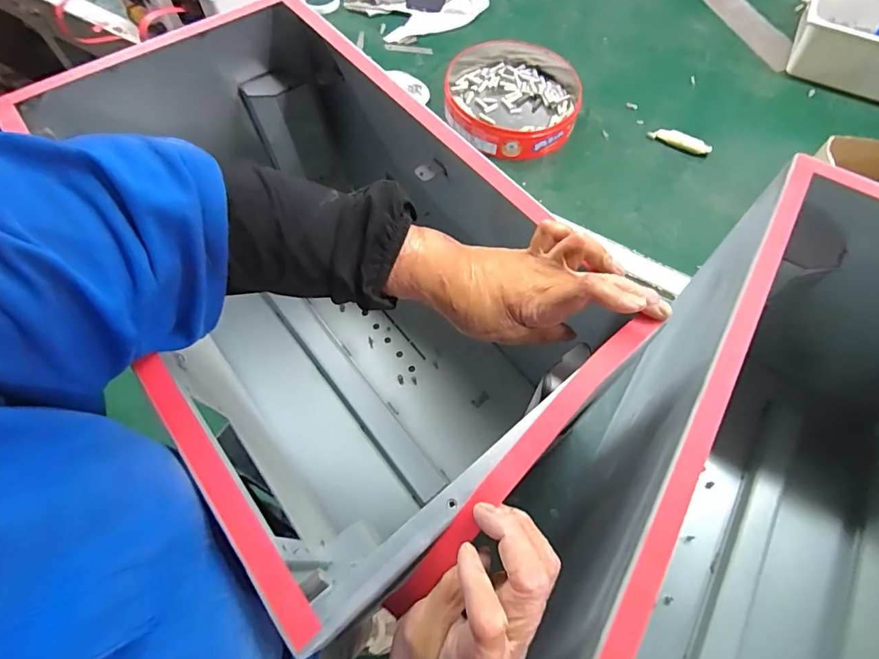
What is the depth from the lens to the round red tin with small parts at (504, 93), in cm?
88.2
